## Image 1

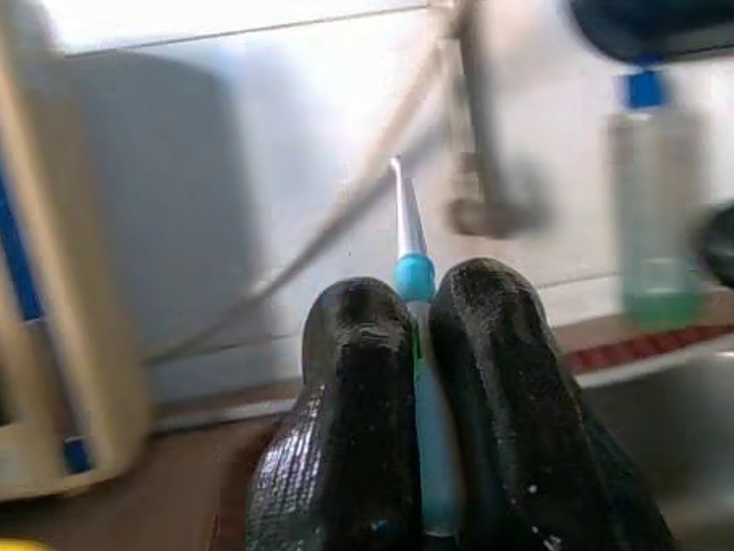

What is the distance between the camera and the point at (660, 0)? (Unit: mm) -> 476
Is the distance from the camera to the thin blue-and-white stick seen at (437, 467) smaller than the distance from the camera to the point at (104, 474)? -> yes
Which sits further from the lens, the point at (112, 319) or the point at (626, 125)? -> point at (626, 125)
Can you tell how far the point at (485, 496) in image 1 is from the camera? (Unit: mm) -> 64
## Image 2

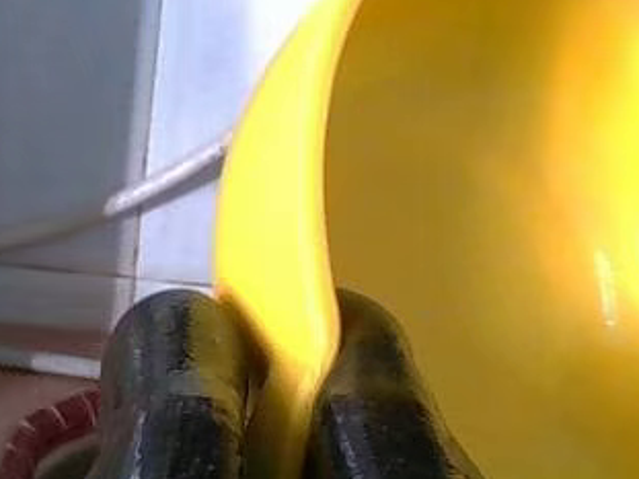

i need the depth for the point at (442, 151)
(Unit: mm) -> 172
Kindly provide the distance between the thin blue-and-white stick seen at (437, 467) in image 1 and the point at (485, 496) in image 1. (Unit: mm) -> 14
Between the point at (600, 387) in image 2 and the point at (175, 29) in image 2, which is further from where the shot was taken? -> point at (175, 29) in image 2
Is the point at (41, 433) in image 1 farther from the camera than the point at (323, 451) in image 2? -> yes
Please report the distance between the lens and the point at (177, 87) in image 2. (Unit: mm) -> 462
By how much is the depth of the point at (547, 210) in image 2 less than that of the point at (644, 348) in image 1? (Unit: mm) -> 311
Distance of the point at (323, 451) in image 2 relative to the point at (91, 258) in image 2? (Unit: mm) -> 422
